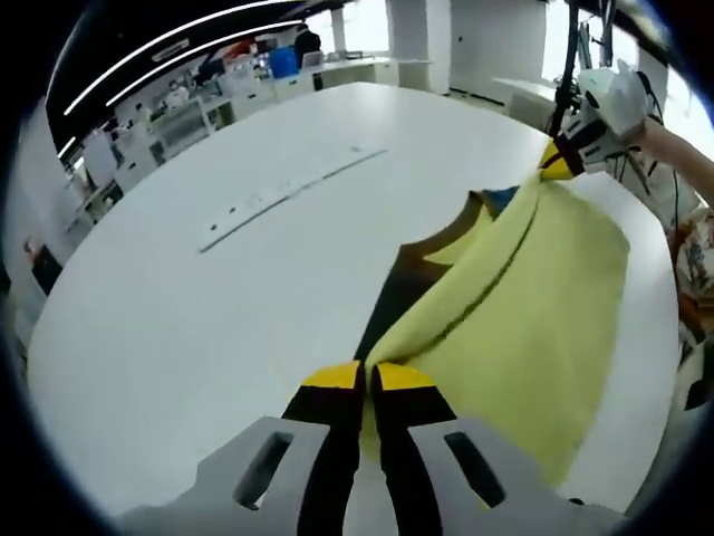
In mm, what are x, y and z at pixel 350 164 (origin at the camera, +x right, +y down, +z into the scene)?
(-23, -133, 303)

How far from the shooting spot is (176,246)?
0.763 feet

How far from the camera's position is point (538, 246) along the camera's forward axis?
0.611ft

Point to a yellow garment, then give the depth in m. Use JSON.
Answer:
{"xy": [536, 302], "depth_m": 0.151}

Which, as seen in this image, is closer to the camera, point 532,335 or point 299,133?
point 532,335

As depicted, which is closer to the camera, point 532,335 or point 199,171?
point 532,335

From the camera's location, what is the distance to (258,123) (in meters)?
0.518

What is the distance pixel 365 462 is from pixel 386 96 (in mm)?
763

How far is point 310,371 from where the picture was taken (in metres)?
0.143

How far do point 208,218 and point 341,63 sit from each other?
3267 mm

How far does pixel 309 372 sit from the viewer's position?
5.60 inches

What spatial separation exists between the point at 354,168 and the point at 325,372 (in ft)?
0.866

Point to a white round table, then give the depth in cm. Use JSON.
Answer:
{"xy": [223, 302], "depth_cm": 18.0}

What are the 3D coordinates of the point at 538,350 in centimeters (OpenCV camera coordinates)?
(12.1, 6.2, 12.7)

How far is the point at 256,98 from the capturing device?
4.984 ft

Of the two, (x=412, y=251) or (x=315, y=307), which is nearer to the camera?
(x=315, y=307)

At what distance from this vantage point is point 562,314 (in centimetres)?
14.0

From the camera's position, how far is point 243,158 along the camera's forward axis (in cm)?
36.6

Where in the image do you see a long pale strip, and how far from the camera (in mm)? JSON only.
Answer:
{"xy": [290, 195], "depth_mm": 266}

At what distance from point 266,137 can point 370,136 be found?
9.25 inches
